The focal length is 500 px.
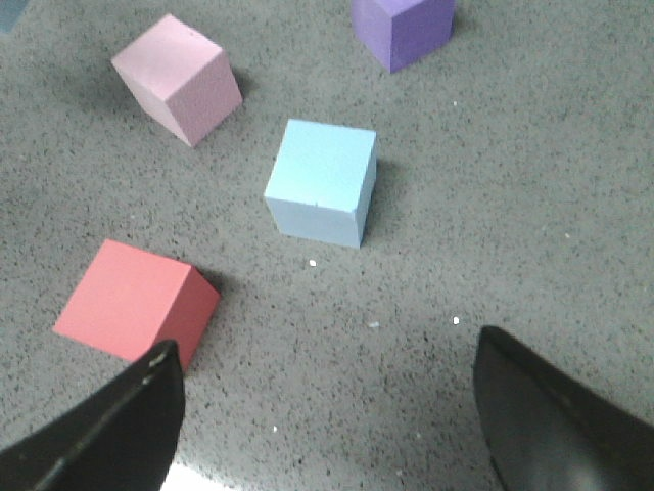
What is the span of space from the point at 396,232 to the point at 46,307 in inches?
10.07

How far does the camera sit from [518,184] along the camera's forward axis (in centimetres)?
36.6

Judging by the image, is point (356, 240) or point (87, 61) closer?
point (356, 240)

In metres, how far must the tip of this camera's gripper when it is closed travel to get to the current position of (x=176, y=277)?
0.201

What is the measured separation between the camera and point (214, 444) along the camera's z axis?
0.313 m

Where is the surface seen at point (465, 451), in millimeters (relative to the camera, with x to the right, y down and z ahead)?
(83, 128, 297)

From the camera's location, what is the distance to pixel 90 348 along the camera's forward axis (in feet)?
1.136

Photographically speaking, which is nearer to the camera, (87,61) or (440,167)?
(440,167)

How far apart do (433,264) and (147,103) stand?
0.828 ft

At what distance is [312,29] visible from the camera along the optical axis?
1.477 ft

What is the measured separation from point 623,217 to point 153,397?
34.8 centimetres

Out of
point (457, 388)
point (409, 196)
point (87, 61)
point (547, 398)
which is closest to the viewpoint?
point (547, 398)

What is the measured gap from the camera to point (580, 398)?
0.273ft

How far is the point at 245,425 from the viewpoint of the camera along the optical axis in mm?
316

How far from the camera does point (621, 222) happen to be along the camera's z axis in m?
0.346

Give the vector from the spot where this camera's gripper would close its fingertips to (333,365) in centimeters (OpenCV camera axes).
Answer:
(0.3, 5.3, 20.9)

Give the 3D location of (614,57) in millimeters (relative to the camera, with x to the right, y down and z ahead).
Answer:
(232, -140, 404)

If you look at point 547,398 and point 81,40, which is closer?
point 547,398

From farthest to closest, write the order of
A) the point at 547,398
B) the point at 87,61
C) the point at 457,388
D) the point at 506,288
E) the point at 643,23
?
the point at 87,61
the point at 643,23
the point at 506,288
the point at 457,388
the point at 547,398

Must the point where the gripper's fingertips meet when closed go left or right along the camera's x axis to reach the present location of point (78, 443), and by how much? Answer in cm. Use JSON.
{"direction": "left", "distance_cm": 3.9}

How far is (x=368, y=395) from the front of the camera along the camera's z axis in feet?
1.036

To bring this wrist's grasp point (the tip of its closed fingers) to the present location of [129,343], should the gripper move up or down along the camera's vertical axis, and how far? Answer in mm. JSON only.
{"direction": "down", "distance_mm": 29}

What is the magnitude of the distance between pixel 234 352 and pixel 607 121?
32.0 centimetres

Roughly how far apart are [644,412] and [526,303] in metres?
0.088

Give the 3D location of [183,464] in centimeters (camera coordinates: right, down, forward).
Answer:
(-8.6, 14.1, 31.0)

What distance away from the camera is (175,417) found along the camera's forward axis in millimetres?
109

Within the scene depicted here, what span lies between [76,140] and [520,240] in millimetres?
360
